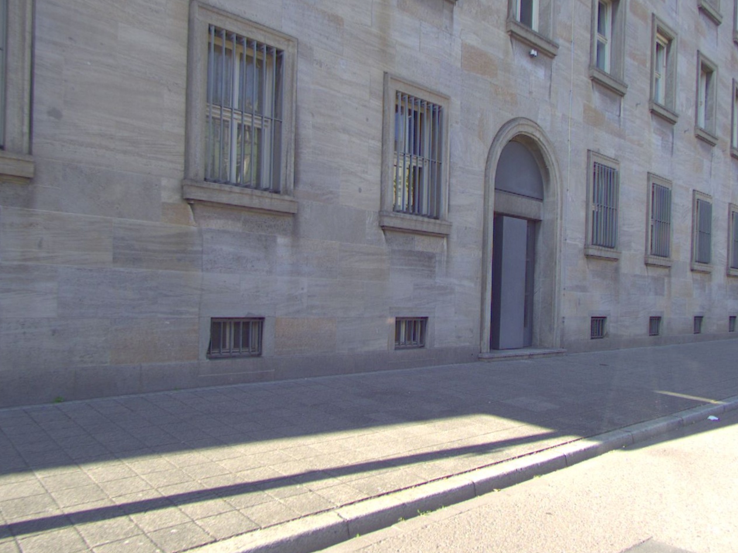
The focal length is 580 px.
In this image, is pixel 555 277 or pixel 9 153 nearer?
pixel 9 153

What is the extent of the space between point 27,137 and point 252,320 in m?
3.38

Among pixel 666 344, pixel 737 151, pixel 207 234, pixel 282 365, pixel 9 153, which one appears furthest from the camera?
pixel 737 151

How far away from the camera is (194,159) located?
23.6 feet

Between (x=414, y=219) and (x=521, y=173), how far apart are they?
150 inches

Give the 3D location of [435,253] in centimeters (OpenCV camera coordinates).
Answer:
(116, -38, 1029)

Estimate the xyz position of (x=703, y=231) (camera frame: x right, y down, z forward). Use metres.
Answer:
(10.56, -1.35, 18.82)

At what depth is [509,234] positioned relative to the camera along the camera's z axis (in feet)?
40.1

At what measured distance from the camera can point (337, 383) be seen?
8006 millimetres

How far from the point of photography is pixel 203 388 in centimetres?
712

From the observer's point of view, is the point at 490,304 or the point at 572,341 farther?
the point at 572,341

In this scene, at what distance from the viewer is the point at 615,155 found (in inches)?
577

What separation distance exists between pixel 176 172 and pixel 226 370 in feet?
8.18

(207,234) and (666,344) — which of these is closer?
(207,234)

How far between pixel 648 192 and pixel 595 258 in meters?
3.44

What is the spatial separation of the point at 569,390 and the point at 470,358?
2.59 metres

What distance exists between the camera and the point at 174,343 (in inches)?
277

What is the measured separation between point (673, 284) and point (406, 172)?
11.1m

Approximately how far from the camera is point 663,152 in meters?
16.8

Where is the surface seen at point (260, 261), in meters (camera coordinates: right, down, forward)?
(-1.49, -0.21, 7.89)

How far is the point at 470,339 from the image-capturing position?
431 inches

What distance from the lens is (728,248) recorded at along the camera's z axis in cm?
2042

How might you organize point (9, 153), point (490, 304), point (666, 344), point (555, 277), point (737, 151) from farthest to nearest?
1. point (737, 151)
2. point (666, 344)
3. point (555, 277)
4. point (490, 304)
5. point (9, 153)
